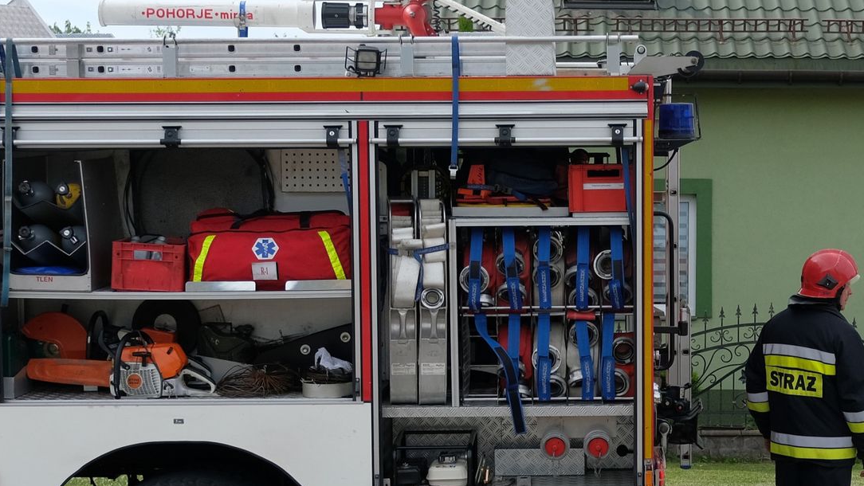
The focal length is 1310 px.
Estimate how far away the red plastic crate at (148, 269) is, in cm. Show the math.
Edge pixels: (111, 265), (186, 265)
Physical span ~ 33.7 cm
Span in pixels = 186 - 111 = 75 px
Distance = focal length * physical span / span in pixels = 1310 * 33.7 / 75 = 588.6 cm
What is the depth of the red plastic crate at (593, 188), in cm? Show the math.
Edge pixels: (567, 188), (624, 188)
Physical span ~ 24.6 cm
Span in pixels = 624 - 567 = 57 px
Distance = focal length * physical span / span in pixels = 1310 * 24.6 / 57 = 565.4 cm
